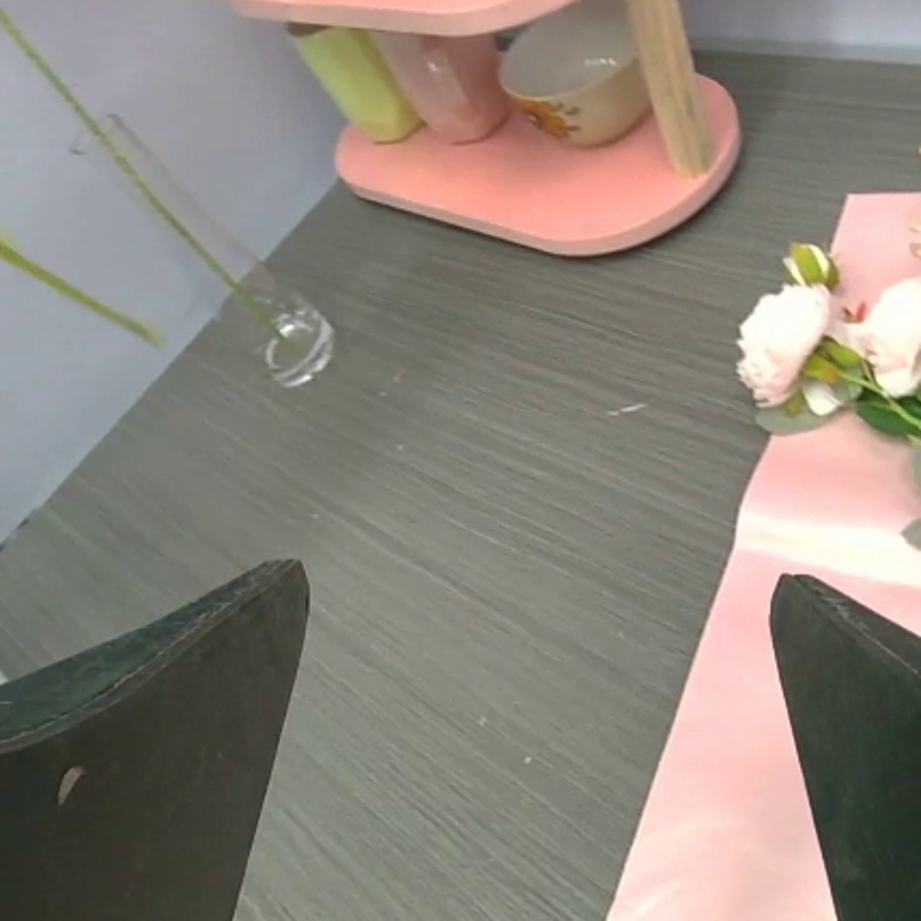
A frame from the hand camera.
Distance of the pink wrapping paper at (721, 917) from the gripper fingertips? About 26.4cm from the pink wrapping paper at (721, 917).
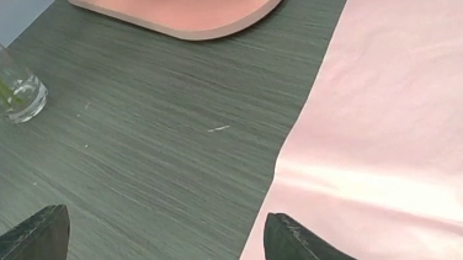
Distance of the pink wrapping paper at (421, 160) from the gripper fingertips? About 32.6cm from the pink wrapping paper at (421, 160).
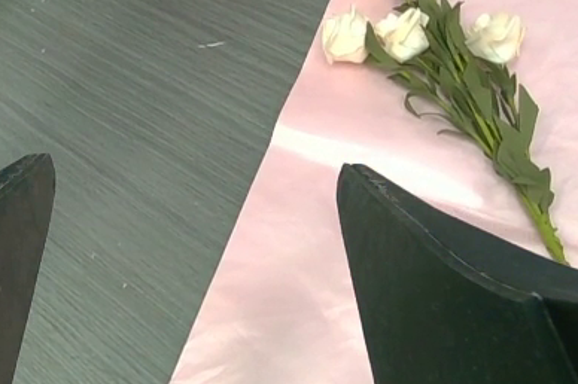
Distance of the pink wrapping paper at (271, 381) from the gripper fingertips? About 26.4cm from the pink wrapping paper at (271, 381).
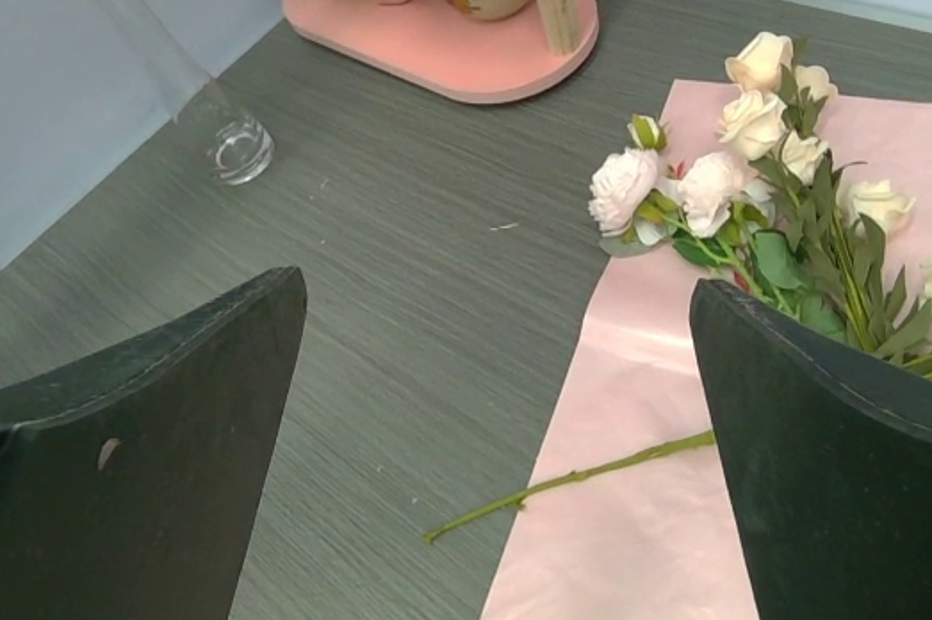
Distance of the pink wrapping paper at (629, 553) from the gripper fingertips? About 31.1cm from the pink wrapping paper at (629, 553).
